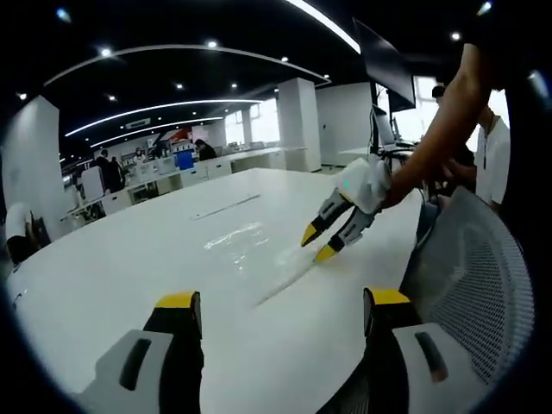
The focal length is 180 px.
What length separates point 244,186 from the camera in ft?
3.092

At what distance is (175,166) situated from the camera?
2385 mm

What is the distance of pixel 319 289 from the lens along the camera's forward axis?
26.6 centimetres

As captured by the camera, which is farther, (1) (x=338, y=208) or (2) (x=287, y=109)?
(2) (x=287, y=109)

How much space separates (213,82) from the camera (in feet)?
12.134

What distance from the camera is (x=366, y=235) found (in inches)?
15.47

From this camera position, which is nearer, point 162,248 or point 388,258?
point 388,258

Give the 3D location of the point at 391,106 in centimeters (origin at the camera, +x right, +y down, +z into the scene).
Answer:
(112.3, -106.1, 143.0)

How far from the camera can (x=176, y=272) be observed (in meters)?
0.319

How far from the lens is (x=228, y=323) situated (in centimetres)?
21.3

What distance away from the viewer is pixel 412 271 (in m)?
0.265

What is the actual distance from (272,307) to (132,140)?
7.351 metres

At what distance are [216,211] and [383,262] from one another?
548mm

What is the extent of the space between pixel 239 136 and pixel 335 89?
11.829ft

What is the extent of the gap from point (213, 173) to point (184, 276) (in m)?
2.499

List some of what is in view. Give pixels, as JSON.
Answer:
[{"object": "clear plastic zip bag", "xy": [246, 245]}, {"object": "white table", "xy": [121, 259]}]

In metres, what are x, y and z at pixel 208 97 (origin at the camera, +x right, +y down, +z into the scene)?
(-2.222, -3.384, 4.458)

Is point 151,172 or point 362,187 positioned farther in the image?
point 151,172
